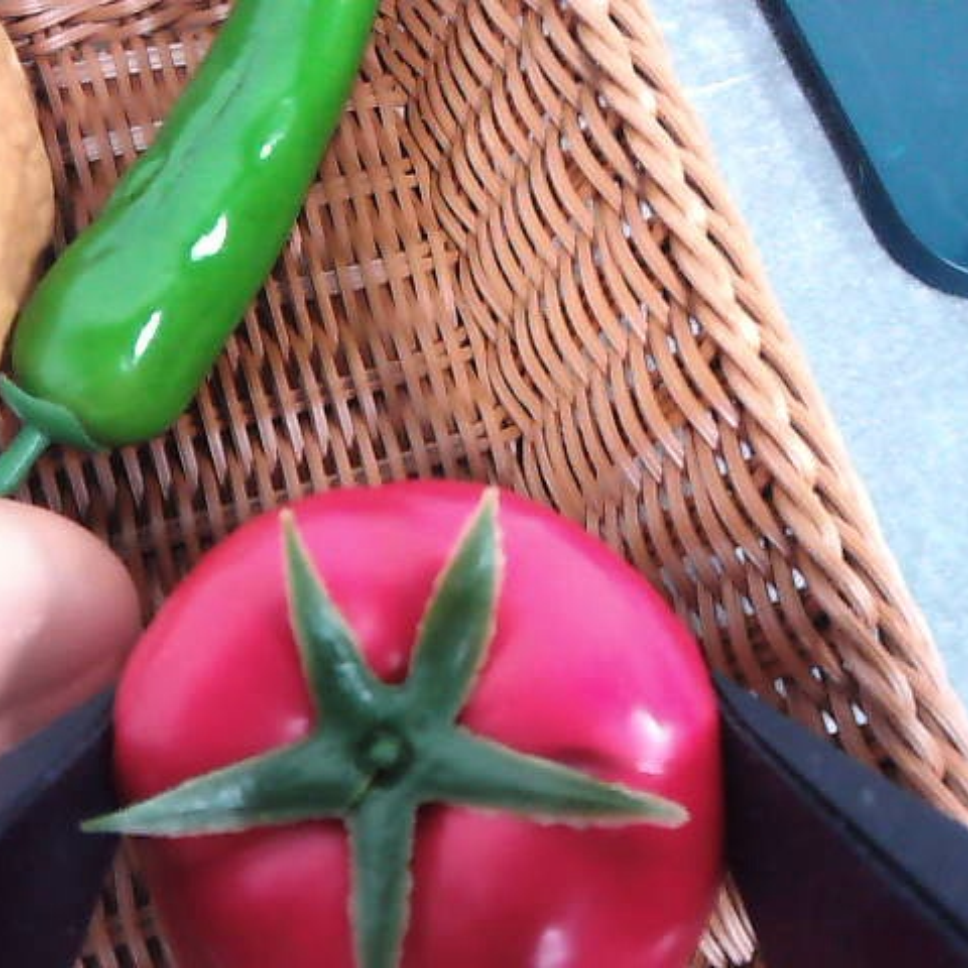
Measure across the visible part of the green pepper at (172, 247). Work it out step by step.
True span ≈ 3.0 cm
Edge pixels: (105, 206), (252, 297)
Apparent span = √((252 − 105)² + (297 − 206)²) = 173 px
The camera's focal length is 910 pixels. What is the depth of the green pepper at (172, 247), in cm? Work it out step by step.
Distance from the camera = focal length × true span / apparent span = 910 × 3.0 / 173 = 15.8 cm
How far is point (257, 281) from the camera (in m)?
0.18
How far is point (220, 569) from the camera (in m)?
0.12
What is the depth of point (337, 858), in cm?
10.1
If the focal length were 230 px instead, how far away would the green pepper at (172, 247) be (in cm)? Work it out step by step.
Distance from the camera = focal length × true span / apparent span = 230 × 3.0 / 173 = 4.0 cm
